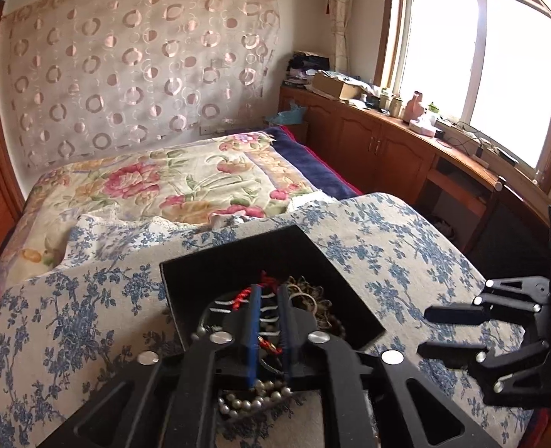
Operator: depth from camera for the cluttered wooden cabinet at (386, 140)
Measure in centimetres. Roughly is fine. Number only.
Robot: 127
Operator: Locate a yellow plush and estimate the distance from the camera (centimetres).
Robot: No yellow plush visible
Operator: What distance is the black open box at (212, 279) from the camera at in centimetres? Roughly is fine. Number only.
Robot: 20
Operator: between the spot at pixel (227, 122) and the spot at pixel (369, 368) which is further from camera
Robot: spot at pixel (227, 122)
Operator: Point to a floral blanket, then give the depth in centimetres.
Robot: (177, 186), 88 centimeters
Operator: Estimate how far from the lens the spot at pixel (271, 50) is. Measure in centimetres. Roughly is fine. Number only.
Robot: 167
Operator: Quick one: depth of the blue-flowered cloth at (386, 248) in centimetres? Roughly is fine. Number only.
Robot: 30
